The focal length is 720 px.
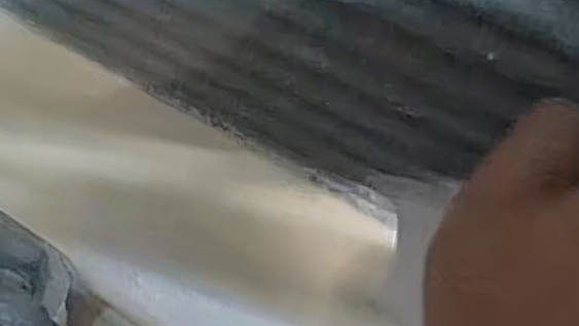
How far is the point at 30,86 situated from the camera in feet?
1.24

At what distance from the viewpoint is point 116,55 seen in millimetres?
246

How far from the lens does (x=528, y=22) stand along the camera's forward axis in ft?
0.50

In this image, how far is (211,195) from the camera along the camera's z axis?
293 millimetres

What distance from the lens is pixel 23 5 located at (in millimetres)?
253
